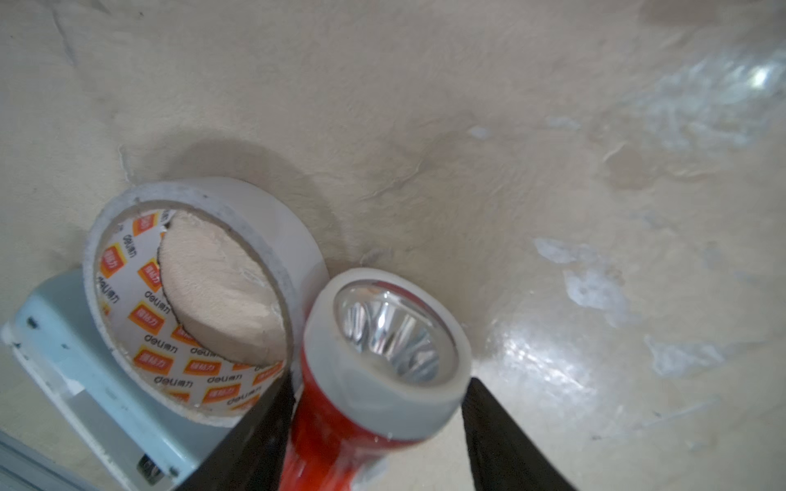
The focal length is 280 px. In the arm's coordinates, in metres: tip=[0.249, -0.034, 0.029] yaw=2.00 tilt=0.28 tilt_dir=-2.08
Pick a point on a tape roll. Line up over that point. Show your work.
Tape roll: pixel (208, 387)
Spot straight below the gripper: (382, 394)
Gap right in the image ≈ -0.076 m
Gap up in the image ≈ -0.014 m (measured parallel to the ground, though from here the point appears above the landing spot)
Image right, in the arm's axes = (cos(yaw), sin(yaw)) = (cos(2.00), sin(2.00)) = (-0.416, 0.909)
Image up, in the arm's axes = (-sin(yaw), cos(yaw)) = (-0.909, -0.416)
Move = gap right · image right + gap up · image up = -0.076 · (-0.416, 0.909) + (-0.014) · (-0.909, -0.416) = (0.044, -0.063) m
Target = tip + move = (0.249, -0.034) + (0.044, -0.063) = (0.293, -0.097) m
Length of the move = √(0.044² + (-0.063)²) = 0.077 m
Lined up before moving (within 0.02 m)? 0.077 ≥ 0.02, so no
